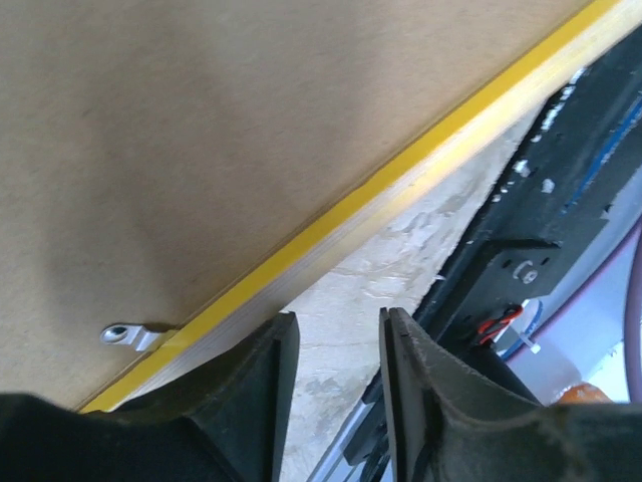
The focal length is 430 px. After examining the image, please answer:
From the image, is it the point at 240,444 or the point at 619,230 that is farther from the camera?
the point at 619,230

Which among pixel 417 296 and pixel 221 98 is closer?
pixel 221 98

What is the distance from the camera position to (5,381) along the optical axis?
0.415 ft

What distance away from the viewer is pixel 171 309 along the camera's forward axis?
13.9 cm

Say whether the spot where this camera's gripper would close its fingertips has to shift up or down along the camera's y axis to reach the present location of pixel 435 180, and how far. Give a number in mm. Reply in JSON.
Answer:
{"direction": "up", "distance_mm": 48}

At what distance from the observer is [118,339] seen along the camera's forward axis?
13.6 cm

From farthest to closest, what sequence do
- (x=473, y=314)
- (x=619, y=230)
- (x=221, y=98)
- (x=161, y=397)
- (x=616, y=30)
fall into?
(x=619, y=230) → (x=473, y=314) → (x=616, y=30) → (x=221, y=98) → (x=161, y=397)

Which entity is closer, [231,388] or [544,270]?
[231,388]

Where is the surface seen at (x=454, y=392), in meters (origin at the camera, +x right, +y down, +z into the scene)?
(0.024, 0.027, 0.074)

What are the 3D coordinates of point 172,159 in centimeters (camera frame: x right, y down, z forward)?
(-3.5, -2.0, 10.7)

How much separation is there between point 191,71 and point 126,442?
7.6 cm

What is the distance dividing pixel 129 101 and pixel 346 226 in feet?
0.24

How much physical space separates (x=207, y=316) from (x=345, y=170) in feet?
0.22

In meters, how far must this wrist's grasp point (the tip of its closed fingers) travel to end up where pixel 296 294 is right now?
0.02

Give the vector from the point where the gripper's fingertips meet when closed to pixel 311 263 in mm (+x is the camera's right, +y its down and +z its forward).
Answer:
(-10, -19, 0)

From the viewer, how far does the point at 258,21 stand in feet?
0.32

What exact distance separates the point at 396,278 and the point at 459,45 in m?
0.10

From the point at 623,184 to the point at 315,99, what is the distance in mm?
215

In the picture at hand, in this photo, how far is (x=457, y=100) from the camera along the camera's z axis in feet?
0.45

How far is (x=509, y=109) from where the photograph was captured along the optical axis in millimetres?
147

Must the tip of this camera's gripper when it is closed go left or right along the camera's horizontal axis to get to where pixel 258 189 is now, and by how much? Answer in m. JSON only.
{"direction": "left", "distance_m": 0.024}

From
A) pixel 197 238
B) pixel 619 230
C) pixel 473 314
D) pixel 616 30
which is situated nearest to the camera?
pixel 197 238

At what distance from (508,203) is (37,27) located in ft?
0.59

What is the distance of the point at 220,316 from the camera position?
0.477 ft

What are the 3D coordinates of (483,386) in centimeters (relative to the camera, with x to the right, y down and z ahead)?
(3.1, 2.7, 7.8)

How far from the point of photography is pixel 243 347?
0.11m

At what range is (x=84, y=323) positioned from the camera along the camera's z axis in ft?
0.41
